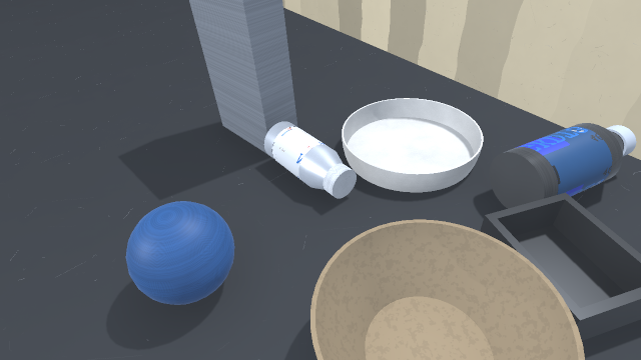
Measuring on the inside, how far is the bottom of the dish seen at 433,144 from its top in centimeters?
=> 2.3 centimeters.
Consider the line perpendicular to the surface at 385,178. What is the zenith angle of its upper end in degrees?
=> 84°.
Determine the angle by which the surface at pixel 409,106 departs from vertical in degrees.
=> 5°.
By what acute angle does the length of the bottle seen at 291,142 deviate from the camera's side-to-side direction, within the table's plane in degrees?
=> 51°.
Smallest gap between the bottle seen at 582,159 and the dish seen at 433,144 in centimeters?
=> 1.9 centimeters.
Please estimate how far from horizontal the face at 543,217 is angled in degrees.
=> 90°.
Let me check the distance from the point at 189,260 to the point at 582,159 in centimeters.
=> 31.2 centimeters.
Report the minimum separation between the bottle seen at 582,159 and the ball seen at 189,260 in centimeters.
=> 23.3 centimeters.
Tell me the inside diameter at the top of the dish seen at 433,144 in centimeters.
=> 14.1 centimeters.
